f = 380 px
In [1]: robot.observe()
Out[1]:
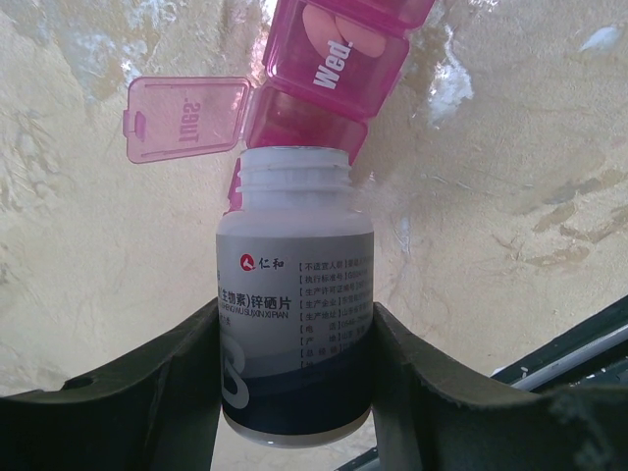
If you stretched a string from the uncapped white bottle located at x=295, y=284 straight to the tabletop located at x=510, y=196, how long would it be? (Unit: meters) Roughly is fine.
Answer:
0.11 meters
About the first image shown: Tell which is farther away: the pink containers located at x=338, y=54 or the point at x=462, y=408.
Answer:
The pink containers located at x=338, y=54
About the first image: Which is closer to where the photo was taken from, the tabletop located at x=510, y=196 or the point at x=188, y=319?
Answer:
The point at x=188, y=319
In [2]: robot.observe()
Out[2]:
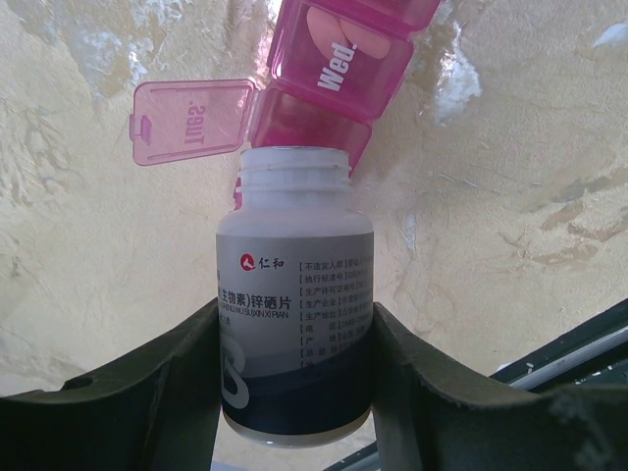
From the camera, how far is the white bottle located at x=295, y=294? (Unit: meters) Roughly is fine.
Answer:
0.10 meters
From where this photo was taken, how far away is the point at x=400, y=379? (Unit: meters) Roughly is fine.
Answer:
0.07 meters
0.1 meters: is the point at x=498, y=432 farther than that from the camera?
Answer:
No
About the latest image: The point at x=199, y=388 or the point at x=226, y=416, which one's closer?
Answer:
The point at x=199, y=388
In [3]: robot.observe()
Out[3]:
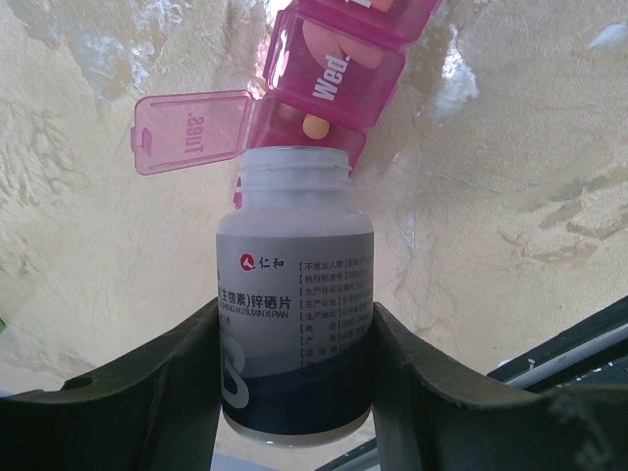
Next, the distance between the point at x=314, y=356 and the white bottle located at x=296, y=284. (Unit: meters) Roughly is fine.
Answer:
0.02 meters
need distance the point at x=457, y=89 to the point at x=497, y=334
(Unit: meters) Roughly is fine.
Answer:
0.16 meters
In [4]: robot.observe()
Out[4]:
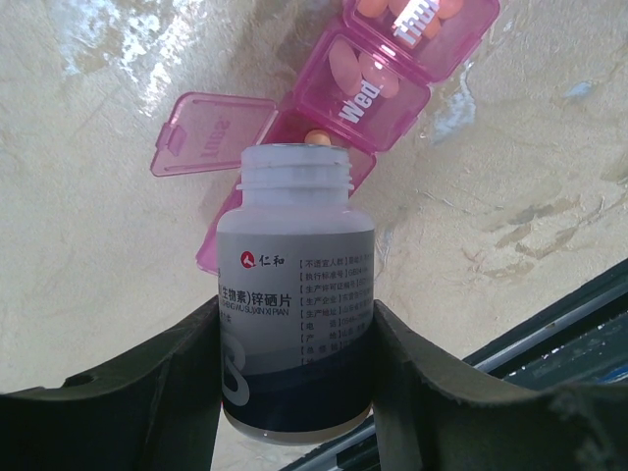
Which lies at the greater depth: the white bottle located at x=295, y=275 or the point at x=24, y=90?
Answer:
The point at x=24, y=90
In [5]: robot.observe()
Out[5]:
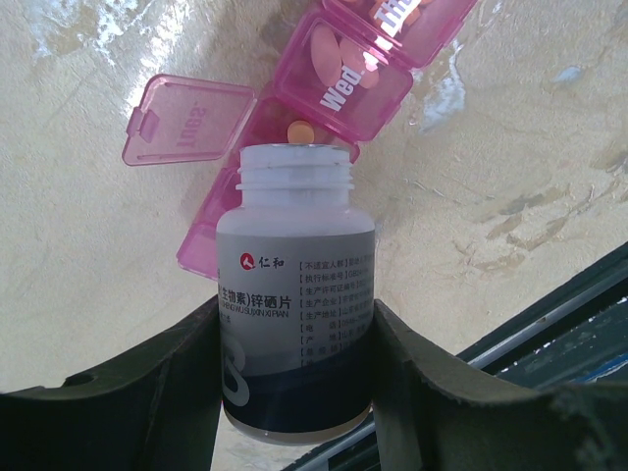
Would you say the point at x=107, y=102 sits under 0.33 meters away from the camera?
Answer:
Yes
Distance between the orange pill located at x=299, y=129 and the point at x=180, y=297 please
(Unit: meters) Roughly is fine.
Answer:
0.12 meters
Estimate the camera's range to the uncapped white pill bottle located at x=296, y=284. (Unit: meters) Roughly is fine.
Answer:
0.10 meters
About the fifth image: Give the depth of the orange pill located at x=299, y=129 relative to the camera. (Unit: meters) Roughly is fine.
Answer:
0.13 meters
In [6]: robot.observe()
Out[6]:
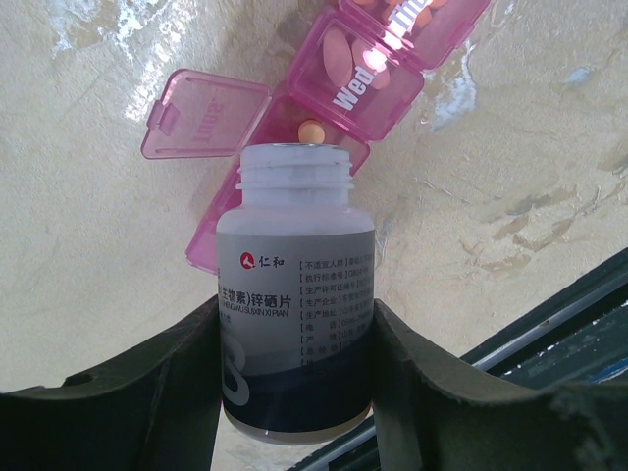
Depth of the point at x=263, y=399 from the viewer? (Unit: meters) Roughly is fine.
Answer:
0.11 meters
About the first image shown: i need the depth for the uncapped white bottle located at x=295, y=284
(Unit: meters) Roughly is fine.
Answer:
0.10 meters
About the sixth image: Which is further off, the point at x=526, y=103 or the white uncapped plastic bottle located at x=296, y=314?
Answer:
The point at x=526, y=103
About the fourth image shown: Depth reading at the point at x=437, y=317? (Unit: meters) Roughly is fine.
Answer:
0.24 meters
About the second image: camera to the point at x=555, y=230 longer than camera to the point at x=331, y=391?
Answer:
Yes
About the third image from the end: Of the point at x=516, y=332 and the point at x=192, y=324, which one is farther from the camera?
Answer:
The point at x=516, y=332
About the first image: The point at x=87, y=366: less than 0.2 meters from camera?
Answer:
No
